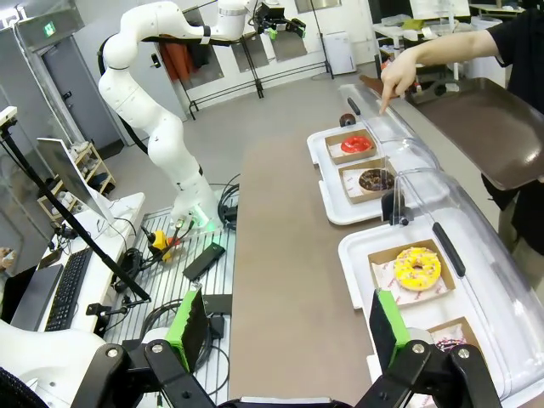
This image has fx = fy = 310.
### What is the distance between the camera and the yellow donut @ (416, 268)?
1.8 ft

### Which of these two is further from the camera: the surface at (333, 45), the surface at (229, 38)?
the surface at (333, 45)

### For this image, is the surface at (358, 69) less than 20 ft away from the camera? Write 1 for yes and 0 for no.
1

